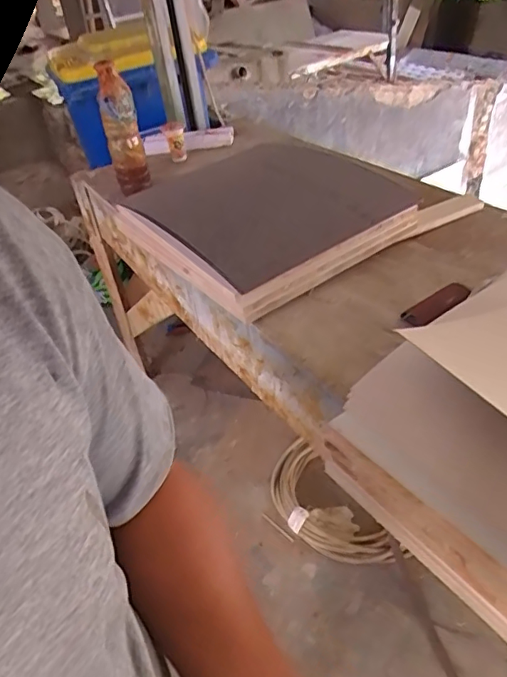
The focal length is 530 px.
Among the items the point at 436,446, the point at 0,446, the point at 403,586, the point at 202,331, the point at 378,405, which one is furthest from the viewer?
the point at 403,586

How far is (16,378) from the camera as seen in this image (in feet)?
0.750

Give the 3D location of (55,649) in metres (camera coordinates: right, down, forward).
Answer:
(-0.078, 0.122, 0.209)

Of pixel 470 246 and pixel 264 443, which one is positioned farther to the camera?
pixel 264 443

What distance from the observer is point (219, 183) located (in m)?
1.512

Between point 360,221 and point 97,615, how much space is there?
909 mm

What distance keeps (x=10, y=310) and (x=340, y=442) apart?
16.57 inches

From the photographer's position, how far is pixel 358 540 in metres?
1.403

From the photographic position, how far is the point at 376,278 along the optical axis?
3.337 feet

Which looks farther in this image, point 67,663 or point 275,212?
point 275,212

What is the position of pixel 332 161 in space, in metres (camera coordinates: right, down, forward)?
(0.173, -0.385, 1.163)

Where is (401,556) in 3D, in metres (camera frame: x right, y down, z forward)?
(0.375, 0.551, 1.347)

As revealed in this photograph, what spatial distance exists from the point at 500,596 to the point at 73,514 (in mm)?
386

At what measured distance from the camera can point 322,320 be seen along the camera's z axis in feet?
2.875

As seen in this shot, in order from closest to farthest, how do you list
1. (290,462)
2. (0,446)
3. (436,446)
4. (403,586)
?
(0,446)
(436,446)
(403,586)
(290,462)

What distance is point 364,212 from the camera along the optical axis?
3.349 ft

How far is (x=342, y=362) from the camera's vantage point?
78.9cm

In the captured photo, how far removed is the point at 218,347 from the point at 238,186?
21.05 inches

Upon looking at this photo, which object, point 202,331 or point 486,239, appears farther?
point 202,331

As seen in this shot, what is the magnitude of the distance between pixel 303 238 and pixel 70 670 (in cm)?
103.4

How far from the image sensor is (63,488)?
229 millimetres

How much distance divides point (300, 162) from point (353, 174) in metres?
0.176

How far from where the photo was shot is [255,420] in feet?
5.958
